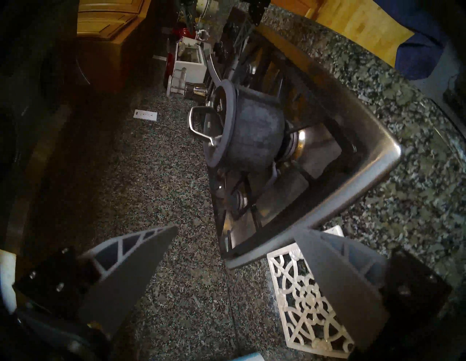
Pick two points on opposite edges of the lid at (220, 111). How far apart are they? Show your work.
True size ≈ 14.6 cm
Opposite edges: (212, 167), (226, 79)
Size in pixels = √((226 - 212)² + (167 - 79)²) = 89 px
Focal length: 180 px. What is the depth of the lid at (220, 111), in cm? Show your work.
Depth = focal length × true size / size in pixels = 180 × 14.6 / 89 = 29.5 cm
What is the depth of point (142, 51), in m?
1.229
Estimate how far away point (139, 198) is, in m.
0.604
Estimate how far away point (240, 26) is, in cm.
54.1
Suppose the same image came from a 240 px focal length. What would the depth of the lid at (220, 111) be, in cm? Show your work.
Depth = focal length × true size / size in pixels = 240 × 14.6 / 89 = 39.4 cm
